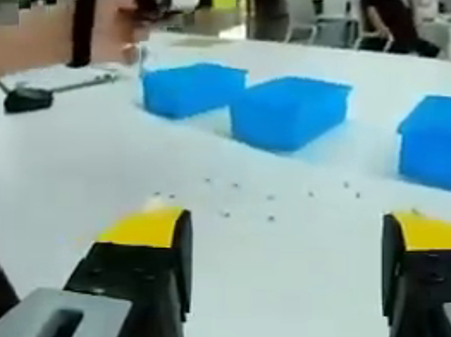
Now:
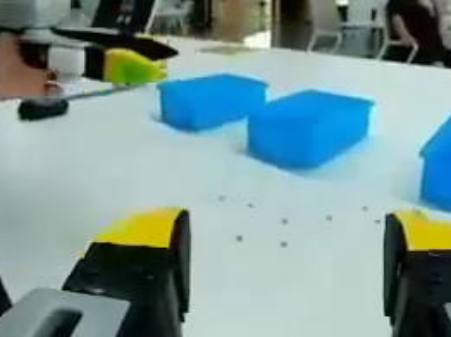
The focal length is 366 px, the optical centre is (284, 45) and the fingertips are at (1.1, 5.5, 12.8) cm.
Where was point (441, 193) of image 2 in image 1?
[418, 168]
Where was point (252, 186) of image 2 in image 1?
[236, 168]
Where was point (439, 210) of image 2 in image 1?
[419, 186]
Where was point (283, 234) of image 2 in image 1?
[269, 211]
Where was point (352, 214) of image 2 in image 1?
[334, 191]
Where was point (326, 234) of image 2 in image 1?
[310, 211]
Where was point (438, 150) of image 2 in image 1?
[414, 129]
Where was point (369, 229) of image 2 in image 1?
[350, 204]
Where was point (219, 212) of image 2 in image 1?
[206, 193]
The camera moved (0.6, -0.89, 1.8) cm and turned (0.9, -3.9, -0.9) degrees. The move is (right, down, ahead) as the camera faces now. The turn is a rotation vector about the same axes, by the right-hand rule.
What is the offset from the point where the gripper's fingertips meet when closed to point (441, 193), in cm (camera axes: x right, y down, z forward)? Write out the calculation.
Match in image 1: (418, 168)
Lens distortion: too large to triangulate
Depth by eye ~ 32.5 cm
Right of the camera ~ 16.0 cm
Down from the camera ~ 15.1 cm
Offset = (right, down, depth) - fingertips = (16.0, 15.1, 32.5) - (1.1, 5.5, 12.8) = (14.9, 9.6, 19.7) cm
Would the fingertips close on that exact spot? no
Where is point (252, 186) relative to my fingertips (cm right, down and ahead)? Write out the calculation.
Match in image 1: (236, 168)
Lens distortion: too large to triangulate
Depth by eye ~ 37.3 cm
Right of the camera ~ -3.5 cm
Down from the camera ~ 15.3 cm
Offset = (right, down, depth) - fingertips = (-3.5, 15.3, 37.3) - (1.1, 5.5, 12.8) = (-4.6, 9.8, 24.5) cm
Would the fingertips close on that exact spot? no
